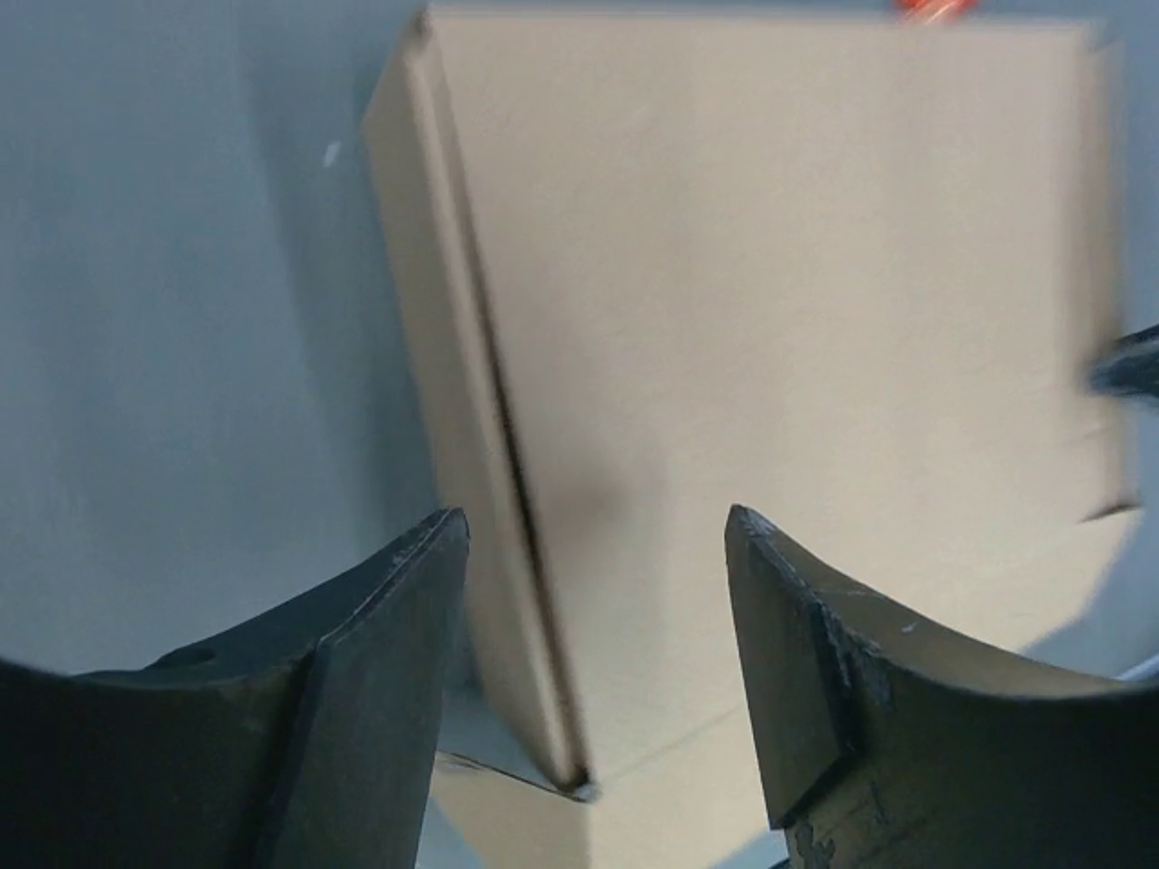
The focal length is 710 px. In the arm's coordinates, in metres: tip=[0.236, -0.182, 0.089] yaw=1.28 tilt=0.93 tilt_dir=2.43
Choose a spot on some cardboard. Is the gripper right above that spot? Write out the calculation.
Cardboard: at (779, 263)
Going straight down, the gripper lands at: (558, 514)
Offset right in the picture ≈ 0.067 m
Offset up in the picture ≈ 0.064 m
Picture right, in the arm's axes = (cos(yaw), sin(yaw)) = (cos(1.28), sin(1.28)) = (0.287, 0.958)
Picture up, in the arm's axes = (-sin(yaw), cos(yaw)) = (-0.958, 0.287)
Move = offset right × picture right + offset up × picture up = 0.067 × (0.287, 0.958) + 0.064 × (-0.958, 0.287) = (-0.042, 0.083) m
New position = tip + move = (0.236, -0.182) + (-0.042, 0.083) = (0.194, -0.099) m
Distance to move = √((-0.042)² + 0.083²) = 0.093 m
Lined up (within 0.02 m)? 0.093 ≥ 0.02, so no
